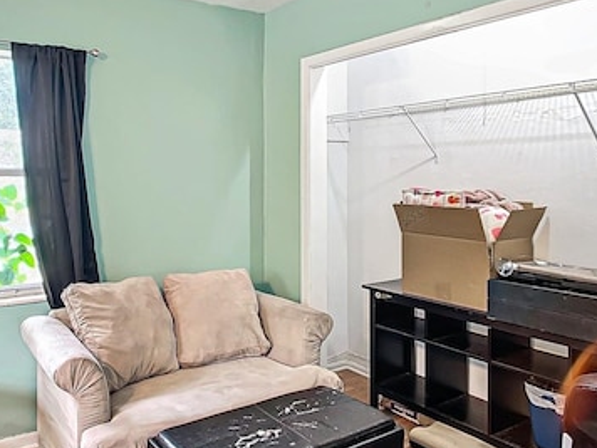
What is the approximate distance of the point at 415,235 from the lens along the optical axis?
3.06 meters

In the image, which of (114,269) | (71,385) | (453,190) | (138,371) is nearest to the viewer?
(71,385)

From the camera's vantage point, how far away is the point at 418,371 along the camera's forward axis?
356cm

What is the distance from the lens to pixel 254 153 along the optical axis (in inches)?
139

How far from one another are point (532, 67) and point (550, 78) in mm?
119

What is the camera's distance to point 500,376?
296 centimetres

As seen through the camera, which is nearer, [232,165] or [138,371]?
[138,371]

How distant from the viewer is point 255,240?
3591 millimetres

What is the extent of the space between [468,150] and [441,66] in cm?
56

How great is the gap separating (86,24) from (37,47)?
1.12ft

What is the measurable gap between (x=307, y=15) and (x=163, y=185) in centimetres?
134

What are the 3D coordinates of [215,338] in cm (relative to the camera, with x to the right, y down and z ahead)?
(-43, 58, 279)

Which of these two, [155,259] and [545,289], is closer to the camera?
[545,289]

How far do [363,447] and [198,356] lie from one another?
948 mm

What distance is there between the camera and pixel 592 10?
287cm

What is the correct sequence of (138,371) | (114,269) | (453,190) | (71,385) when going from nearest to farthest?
1. (71,385)
2. (138,371)
3. (114,269)
4. (453,190)

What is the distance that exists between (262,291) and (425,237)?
3.72 feet

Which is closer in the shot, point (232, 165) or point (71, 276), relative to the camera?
point (71, 276)

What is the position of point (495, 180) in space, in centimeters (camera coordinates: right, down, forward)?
(110, -27, 334)

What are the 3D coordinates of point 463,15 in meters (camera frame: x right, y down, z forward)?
(0.72, -0.93, 2.48)

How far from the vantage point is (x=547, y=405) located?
273 centimetres

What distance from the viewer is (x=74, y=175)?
8.73 ft

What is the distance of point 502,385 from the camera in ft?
9.81
